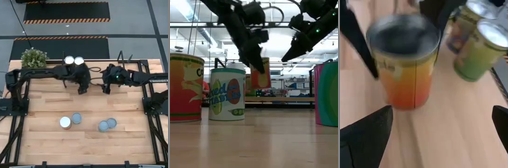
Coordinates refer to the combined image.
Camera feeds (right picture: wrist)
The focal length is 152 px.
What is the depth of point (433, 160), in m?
0.208
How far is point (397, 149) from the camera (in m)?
0.241
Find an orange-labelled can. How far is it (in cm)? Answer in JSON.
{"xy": [405, 65], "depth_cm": 13.7}
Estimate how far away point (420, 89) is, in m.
0.175
